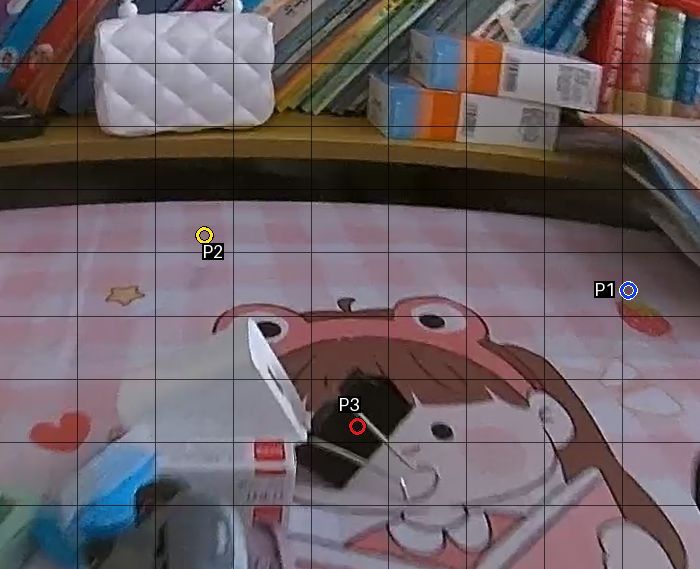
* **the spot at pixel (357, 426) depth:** 23.2 cm
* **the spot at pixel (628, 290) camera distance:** 42.8 cm
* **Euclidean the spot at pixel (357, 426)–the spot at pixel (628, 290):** 27.4 cm
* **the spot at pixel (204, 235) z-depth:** 41.7 cm
